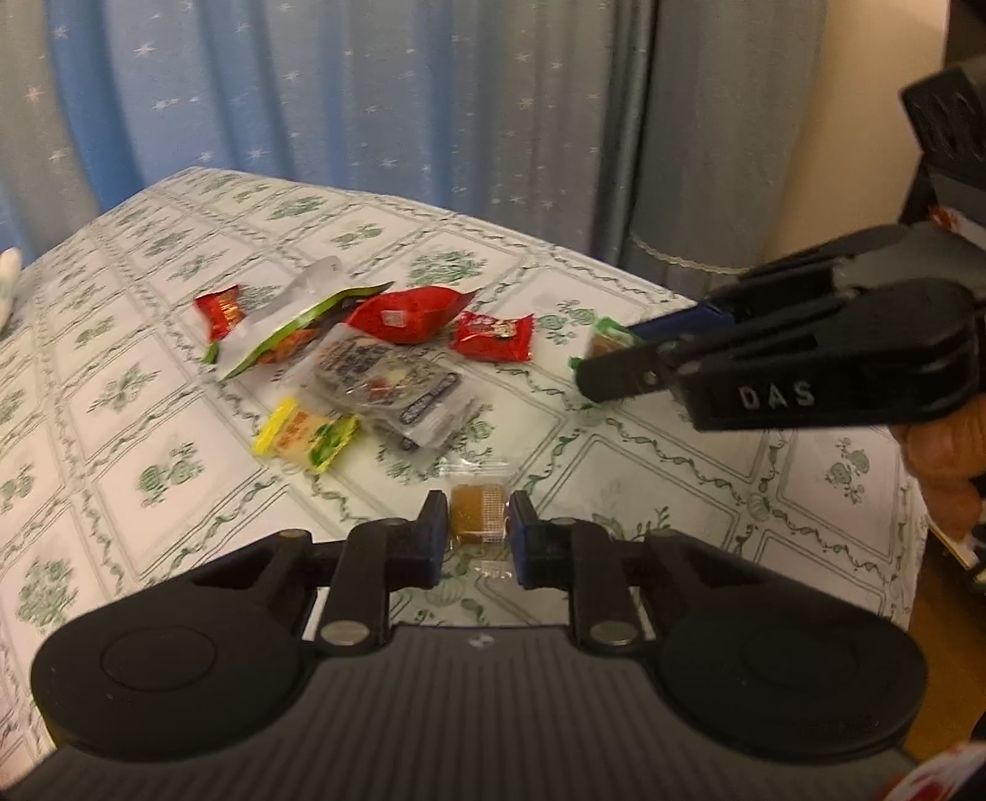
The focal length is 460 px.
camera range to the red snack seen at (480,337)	21.7cm
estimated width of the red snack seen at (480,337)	2.1cm
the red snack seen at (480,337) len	3.7cm
